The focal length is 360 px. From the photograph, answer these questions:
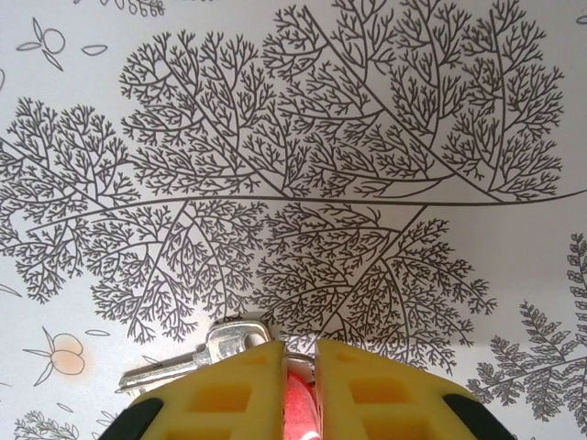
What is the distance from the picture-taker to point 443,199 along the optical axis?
0.089m

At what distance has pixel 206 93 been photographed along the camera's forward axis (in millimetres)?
89

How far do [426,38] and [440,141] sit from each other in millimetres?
23

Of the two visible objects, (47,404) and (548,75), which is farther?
(47,404)

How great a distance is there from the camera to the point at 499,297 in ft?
0.307

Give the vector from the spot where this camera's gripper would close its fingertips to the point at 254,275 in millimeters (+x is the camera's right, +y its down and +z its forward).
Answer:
(-13, -20, 6)

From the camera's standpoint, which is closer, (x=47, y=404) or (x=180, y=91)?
(x=180, y=91)

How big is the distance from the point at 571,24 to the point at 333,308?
86mm

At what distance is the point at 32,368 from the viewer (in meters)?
0.115

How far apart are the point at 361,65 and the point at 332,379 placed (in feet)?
0.227

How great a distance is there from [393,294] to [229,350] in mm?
50

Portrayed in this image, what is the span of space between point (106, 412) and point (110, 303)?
0.132 ft

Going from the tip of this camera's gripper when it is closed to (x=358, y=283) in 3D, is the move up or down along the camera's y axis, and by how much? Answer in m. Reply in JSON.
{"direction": "up", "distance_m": 0.018}

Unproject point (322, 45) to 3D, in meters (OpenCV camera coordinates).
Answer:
(0.006, -0.041, 0.083)

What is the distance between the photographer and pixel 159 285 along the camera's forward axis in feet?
0.337

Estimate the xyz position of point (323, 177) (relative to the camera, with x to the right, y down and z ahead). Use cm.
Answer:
(0.7, -1.1, 9.1)

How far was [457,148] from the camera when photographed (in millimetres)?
86

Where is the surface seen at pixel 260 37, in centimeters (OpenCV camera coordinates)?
(-0.8, -4.3, 8.4)

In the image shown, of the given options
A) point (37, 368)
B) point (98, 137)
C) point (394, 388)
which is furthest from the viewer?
point (37, 368)

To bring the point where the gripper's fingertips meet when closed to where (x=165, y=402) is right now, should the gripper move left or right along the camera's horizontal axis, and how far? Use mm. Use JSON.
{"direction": "left", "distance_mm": 24}

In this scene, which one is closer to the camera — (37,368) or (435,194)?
(435,194)

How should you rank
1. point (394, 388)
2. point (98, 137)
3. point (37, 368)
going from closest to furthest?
point (394, 388), point (98, 137), point (37, 368)

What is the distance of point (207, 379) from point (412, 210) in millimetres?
61

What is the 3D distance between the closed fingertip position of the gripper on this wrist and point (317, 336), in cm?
1.0

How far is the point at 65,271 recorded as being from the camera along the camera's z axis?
10.5 centimetres

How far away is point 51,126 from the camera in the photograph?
9.5 cm

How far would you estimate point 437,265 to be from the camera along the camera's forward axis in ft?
0.305
